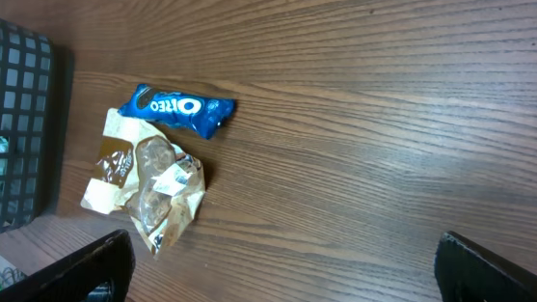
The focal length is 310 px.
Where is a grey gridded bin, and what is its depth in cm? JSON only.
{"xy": [25, 67], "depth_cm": 51.9}
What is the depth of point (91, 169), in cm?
55.1
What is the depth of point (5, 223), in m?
0.53
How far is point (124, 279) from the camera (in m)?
0.09
